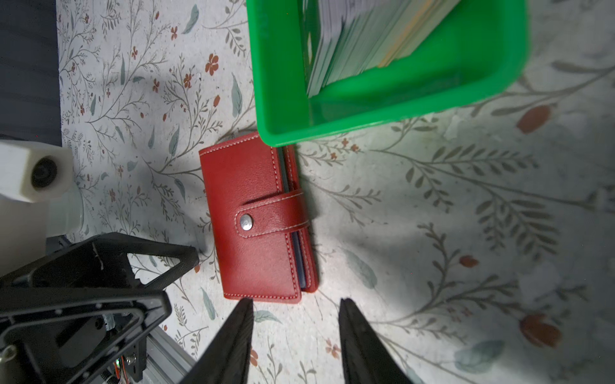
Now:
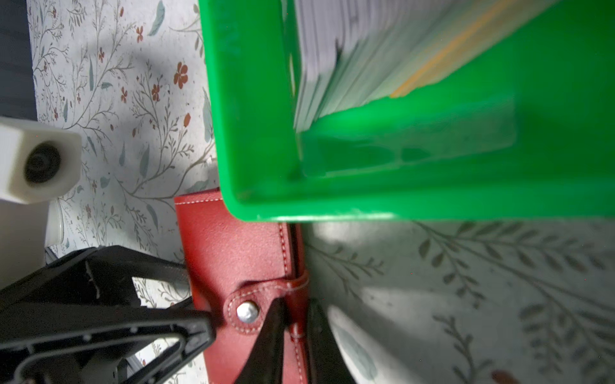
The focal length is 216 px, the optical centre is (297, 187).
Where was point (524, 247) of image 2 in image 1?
[476, 161]
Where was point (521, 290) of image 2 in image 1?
[476, 192]
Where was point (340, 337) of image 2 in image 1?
[348, 258]
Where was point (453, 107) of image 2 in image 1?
[426, 68]
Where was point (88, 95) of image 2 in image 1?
[119, 89]
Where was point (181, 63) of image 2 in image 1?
[212, 54]
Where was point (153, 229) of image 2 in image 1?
[180, 200]
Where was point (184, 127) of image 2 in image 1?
[214, 107]
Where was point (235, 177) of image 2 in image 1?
[273, 119]
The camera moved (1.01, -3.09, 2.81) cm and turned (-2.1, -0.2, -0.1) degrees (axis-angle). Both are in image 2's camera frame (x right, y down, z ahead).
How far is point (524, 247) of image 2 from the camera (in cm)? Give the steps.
Same point in image 1: (476, 161)
Lens distortion: small
Without the rotation = (476, 161) rotated by (2.1, 0.2, 0.1) degrees = (478, 153)
Disparity in y = 153 - 247 = -94 px
Pixels from centre = 153 - 187 = -34 px
Depth = (focal length * move down - pixels from centre * move ahead) / disparity = (216 * (-3.09) - (-34) * 2.81) / (-94) = (-667.44 - (-95.54)) / (-94) = -571.9 / (-94) = 6.1 cm
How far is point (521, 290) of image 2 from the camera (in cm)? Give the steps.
Same point in image 1: (476, 192)
Lens distortion: small, but non-square pixels can throw off triangulation
Depth: about 6.7 cm
